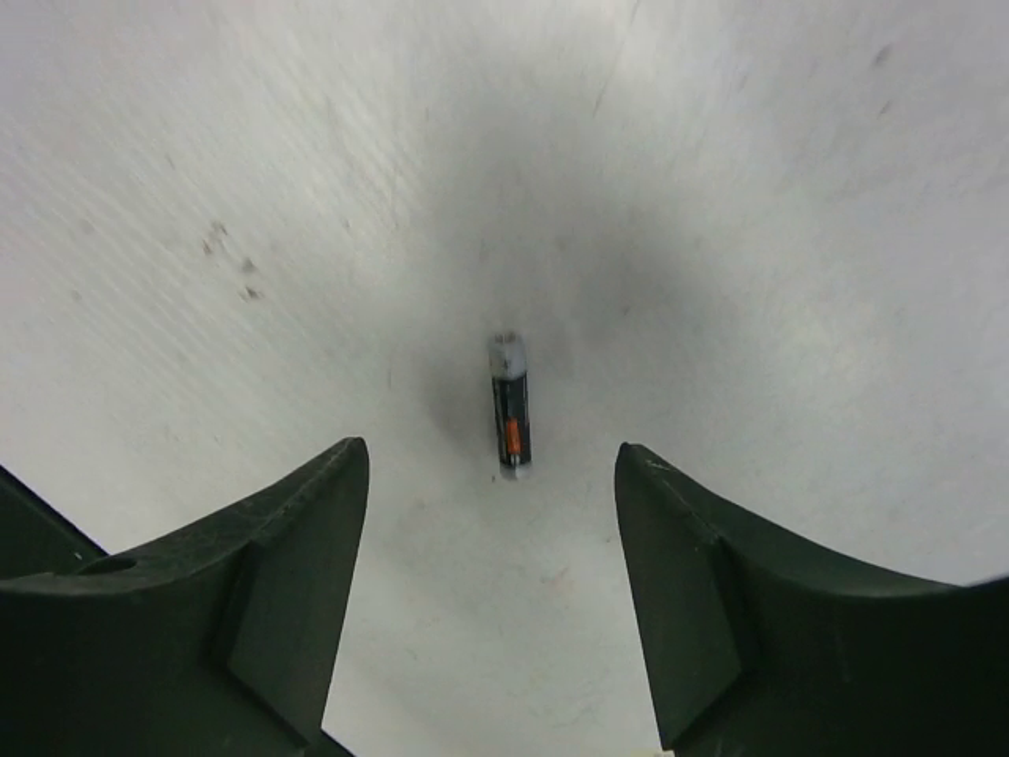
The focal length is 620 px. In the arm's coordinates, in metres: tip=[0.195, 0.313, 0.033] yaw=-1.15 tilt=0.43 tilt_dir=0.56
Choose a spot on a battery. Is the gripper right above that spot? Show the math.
Battery: at (510, 385)
Going straight down, the gripper lands at: (497, 396)
Gap right in the picture ~ 0.003 m
Gap up in the picture ~ 0.003 m
Picture right, in the arm's axes = (cos(yaw), sin(yaw)) = (cos(-1.15), sin(-1.15)) = (0.408, -0.913)
Picture up, in the arm's axes = (-sin(yaw), cos(yaw)) = (0.913, 0.408)
Move = gap right * picture right + gap up * picture up = 0.003 * (0.408, -0.913) + 0.003 * (0.913, 0.408) = (0.004, -0.002) m
Goal = tip + move = (0.195, 0.313) + (0.004, -0.002) = (0.199, 0.311) m
Length of the move = sqrt(0.004**2 + (-0.002)**2) = 0.004 m
Lined up (within 0.02 m)? 0.004 < 0.02, so yes
